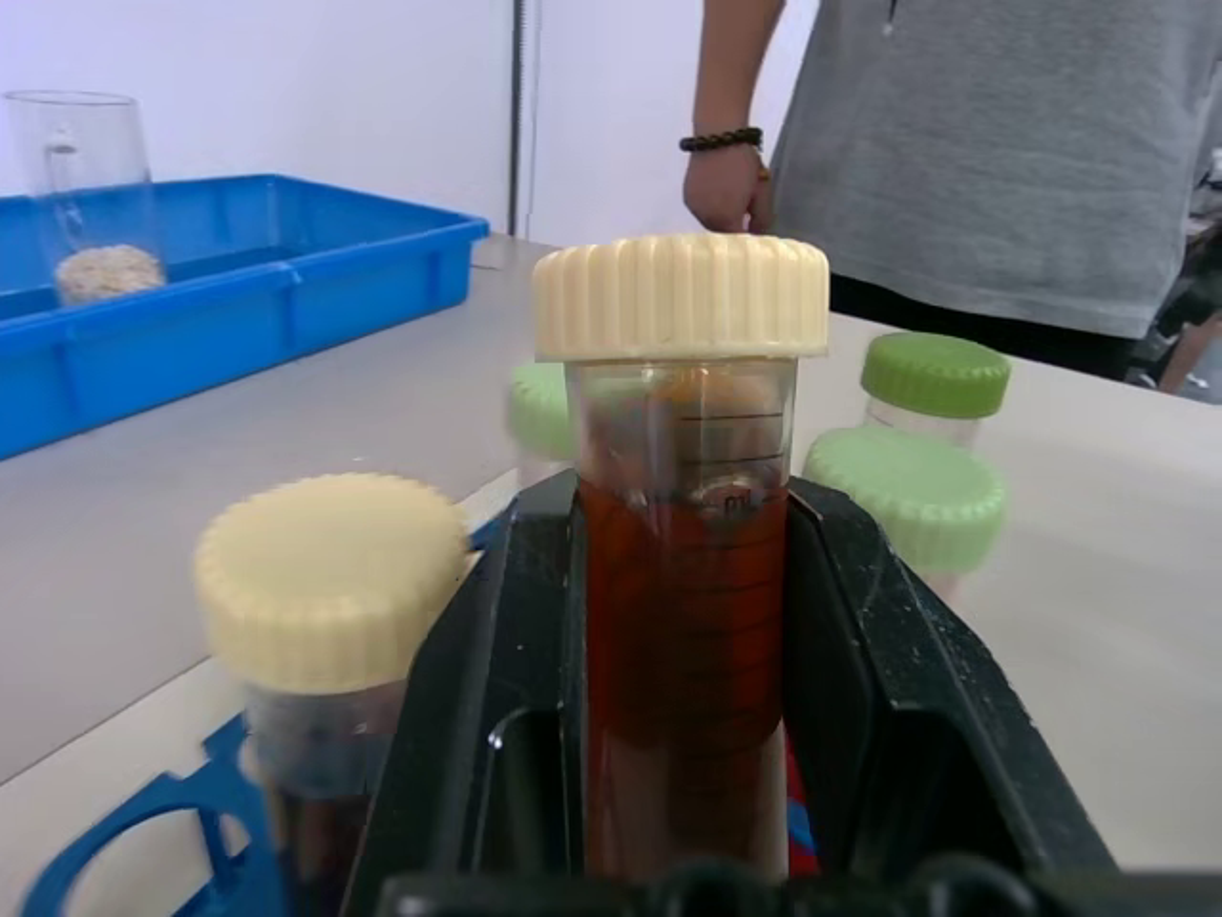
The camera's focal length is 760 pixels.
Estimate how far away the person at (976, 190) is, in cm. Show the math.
Physical span ≈ 48.0 cm
Endpoints: (682, 190), (1198, 190)
Span in pixels = 1198 − 682 = 516 px
Distance = focal length × physical span ÷ span in pixels = 760 × 48.0 ÷ 516 = 70.7 cm
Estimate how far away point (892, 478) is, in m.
0.134
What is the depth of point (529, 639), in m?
0.063
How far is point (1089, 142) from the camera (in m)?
0.629
